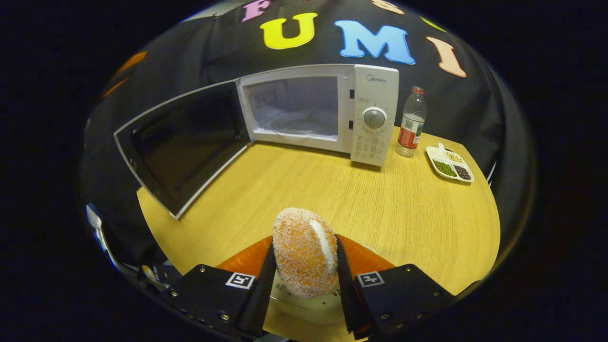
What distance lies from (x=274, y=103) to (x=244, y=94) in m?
0.09

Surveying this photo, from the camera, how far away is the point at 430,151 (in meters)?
0.34

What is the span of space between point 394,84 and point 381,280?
291 millimetres

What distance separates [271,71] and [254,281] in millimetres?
375

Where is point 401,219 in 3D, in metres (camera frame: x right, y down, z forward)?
(0.168, 0.089, 0.217)

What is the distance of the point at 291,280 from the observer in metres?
0.09

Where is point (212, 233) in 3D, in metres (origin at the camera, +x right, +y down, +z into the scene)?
(-0.168, 0.122, 0.219)

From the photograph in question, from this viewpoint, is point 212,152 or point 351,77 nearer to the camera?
point 351,77

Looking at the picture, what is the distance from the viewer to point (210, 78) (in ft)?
1.98

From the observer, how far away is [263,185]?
314 millimetres

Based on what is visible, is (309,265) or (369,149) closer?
(309,265)

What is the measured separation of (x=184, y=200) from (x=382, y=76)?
1.548 ft

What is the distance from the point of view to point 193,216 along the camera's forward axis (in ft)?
0.81

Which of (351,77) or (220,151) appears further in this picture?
(220,151)

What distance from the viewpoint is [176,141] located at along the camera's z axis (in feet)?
0.70

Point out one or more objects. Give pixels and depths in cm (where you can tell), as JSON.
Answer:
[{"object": "white microwave oven", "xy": [332, 109]}, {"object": "orange sugar-crusted oval bun", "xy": [305, 251], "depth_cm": 10.1}, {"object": "pale glossy plate", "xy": [308, 308]}]

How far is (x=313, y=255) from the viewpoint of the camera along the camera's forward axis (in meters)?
0.10

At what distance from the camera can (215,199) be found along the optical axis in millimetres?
287
